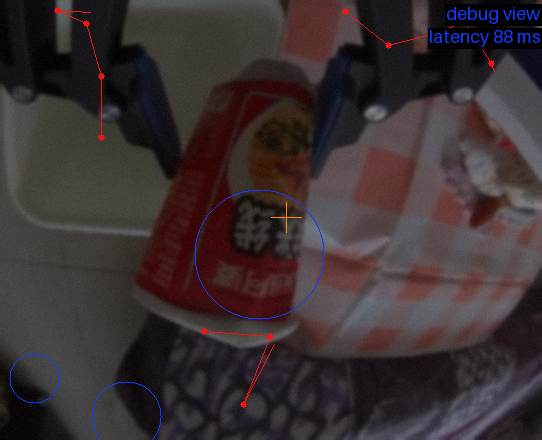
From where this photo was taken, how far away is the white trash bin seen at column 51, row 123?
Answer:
approx. 9.9 inches
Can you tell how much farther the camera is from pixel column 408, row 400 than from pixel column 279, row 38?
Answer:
approx. 8.5 inches
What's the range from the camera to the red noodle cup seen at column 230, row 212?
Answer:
approx. 3.4 inches
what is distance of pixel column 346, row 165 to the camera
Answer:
approx. 10.2 inches
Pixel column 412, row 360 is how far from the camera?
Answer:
approx. 18.0 inches
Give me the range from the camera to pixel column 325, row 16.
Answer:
approx. 7.7 inches
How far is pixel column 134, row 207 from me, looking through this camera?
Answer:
approx. 10.2 inches
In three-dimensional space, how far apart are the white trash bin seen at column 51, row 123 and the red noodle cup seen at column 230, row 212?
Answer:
approx. 11.6 inches
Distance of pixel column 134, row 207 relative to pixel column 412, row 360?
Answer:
approx. 19.7 inches
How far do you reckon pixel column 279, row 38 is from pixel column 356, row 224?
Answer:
approx. 7.2 inches
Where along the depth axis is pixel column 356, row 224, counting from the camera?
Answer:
approx. 11.4 inches
